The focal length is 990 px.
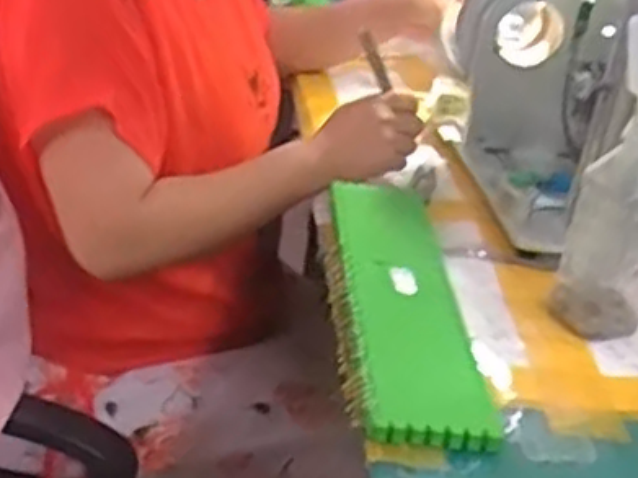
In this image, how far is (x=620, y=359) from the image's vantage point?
0.722 metres

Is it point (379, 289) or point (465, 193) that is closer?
point (379, 289)

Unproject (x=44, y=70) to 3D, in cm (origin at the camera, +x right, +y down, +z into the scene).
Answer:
(-23.2, -14.3, 82.2)

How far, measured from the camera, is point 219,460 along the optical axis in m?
0.957

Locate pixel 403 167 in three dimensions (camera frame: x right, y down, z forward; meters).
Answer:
(0.079, -0.067, 0.944)

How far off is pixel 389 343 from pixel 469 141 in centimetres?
36.6

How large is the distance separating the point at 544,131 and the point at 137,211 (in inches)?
16.09

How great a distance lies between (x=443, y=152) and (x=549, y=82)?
0.410 feet

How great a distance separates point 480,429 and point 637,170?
0.721 ft

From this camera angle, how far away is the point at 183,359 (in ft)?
3.280

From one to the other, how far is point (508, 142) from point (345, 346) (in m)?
0.395

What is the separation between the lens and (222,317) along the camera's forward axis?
1.007 m

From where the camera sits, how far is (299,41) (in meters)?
1.234

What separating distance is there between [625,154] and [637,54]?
0.068 metres

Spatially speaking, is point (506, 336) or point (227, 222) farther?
point (227, 222)

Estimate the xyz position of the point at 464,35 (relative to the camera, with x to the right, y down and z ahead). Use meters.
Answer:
(0.135, -0.192, 0.954)

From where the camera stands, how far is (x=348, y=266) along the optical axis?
766 mm

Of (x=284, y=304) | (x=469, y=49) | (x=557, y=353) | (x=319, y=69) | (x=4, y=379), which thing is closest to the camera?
(x=557, y=353)

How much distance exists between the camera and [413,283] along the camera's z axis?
0.750 m

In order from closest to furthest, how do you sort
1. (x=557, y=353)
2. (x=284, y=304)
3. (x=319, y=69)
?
(x=557, y=353), (x=284, y=304), (x=319, y=69)

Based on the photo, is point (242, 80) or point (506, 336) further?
point (242, 80)

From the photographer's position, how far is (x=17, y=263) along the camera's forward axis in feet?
2.913

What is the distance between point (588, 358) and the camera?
72.0 cm
